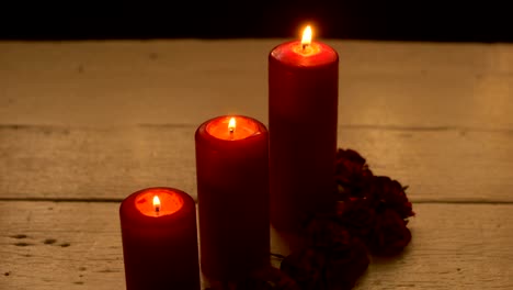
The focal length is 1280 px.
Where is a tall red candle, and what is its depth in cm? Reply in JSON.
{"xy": [301, 131], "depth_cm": 125.6}
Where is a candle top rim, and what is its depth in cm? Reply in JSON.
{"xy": [306, 57], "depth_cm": 124.9}
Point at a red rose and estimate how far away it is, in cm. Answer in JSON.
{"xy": [389, 234], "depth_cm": 126.1}
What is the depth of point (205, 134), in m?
1.19
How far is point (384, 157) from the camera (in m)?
1.44
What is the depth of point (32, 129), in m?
1.50
